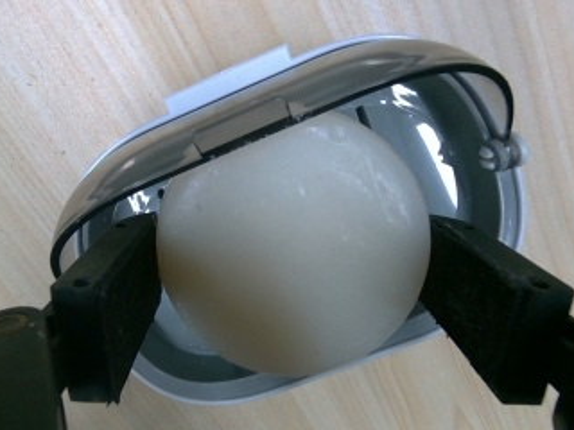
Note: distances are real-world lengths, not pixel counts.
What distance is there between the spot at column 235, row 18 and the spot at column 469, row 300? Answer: about 112 mm
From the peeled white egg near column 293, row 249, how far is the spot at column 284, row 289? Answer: about 8 mm
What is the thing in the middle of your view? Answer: It is a smooth, rounded, off-white object that looks like an egg or a ball.
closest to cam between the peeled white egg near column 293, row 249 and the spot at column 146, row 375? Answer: the peeled white egg near column 293, row 249
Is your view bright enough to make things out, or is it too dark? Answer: Bright enough
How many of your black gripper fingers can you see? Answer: Two
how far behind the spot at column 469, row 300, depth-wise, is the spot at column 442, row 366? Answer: about 110 mm
